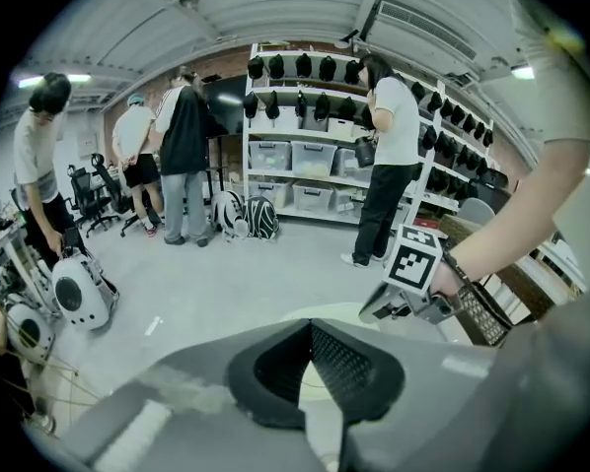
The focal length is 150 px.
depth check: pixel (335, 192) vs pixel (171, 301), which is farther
pixel (335, 192)
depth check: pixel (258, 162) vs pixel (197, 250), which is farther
pixel (258, 162)
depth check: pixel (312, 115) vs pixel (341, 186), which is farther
pixel (341, 186)
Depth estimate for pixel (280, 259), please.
roughly 3.9 ft
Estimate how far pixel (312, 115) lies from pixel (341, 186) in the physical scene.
roughly 2.6 ft
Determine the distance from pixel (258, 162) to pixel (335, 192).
roughly 2.9 ft
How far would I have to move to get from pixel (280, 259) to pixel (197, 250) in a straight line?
roughly 2.5 ft
